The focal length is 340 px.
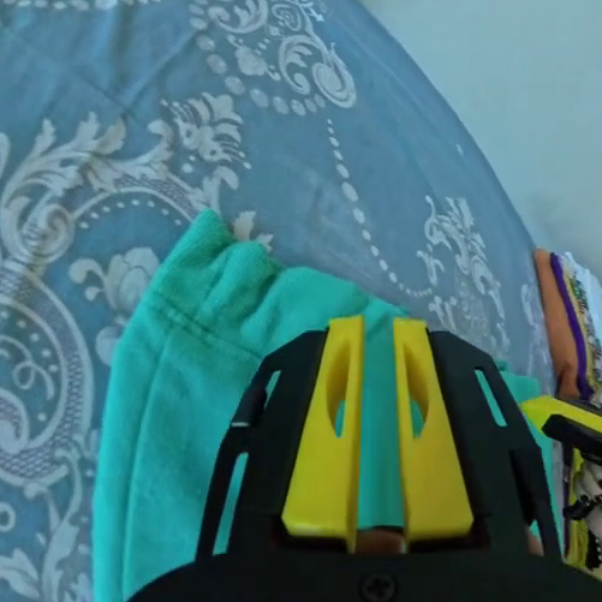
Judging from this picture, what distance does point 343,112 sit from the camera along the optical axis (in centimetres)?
34.2

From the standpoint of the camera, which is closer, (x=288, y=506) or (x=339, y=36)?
(x=288, y=506)

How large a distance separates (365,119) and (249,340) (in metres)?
0.319

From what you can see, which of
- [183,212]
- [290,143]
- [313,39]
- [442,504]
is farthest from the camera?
[313,39]

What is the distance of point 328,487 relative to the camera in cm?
6.6

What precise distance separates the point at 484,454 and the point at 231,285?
0.499 ft

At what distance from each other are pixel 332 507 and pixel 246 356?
12.5 centimetres

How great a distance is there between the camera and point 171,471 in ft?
0.459

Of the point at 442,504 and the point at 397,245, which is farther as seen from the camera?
the point at 397,245

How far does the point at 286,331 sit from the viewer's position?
0.652ft

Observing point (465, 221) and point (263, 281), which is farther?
point (465, 221)

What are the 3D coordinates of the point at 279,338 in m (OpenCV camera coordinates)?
(-0.013, 0.021, 0.196)

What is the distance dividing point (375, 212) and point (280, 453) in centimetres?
29.3

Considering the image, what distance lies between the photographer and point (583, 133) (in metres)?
0.564

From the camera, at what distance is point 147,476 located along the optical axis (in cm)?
13.3

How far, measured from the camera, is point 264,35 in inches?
11.57

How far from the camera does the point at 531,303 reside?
65.6cm

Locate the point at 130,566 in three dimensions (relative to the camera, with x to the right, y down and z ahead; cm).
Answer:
(-8.4, 11.3, 11.4)

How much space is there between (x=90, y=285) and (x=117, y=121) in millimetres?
104

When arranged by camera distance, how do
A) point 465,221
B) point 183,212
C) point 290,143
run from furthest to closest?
point 465,221 → point 290,143 → point 183,212

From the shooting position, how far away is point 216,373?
0.551 feet

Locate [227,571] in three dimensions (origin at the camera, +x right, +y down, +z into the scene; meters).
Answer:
(-0.016, 0.047, 0.048)

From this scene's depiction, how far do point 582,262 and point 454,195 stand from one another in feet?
2.771
